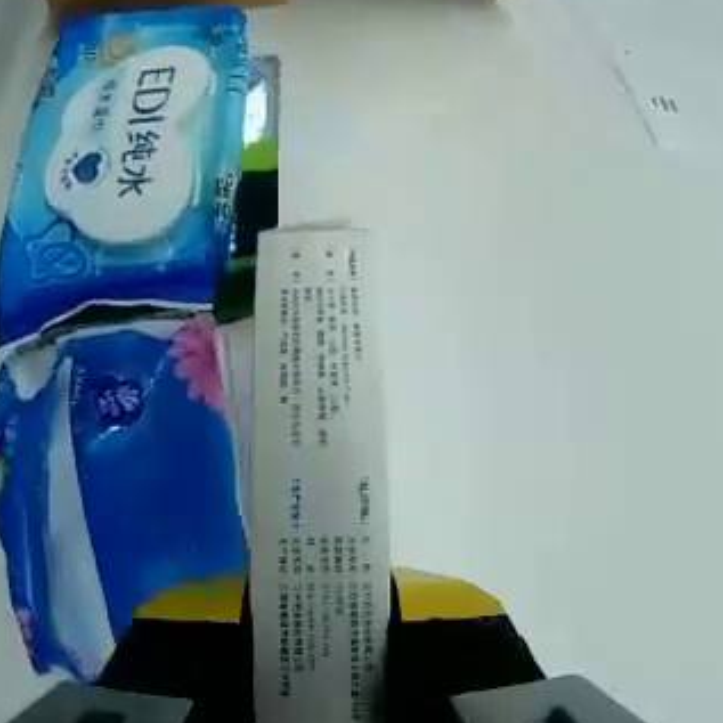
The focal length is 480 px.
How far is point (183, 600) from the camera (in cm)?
8.9
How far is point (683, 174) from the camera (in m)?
0.225
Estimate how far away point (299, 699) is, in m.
0.075
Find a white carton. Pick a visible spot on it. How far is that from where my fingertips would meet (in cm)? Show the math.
Where the fingertips would meet: at (357, 557), depth ≈ 12.8 cm
White carton: at (320, 482), depth ≈ 9.4 cm
Forward = object depth − fingertip depth = 9.4 − 12.8 = -3.4 cm
Right of the fingertips ≈ -1.1 cm
Down from the fingertips ≈ -3.1 cm
Straight-line distance = √(forward² + right² + down²) = √((-3.4)² + (-1.1)² + (-3.1)²) = 4.7 cm
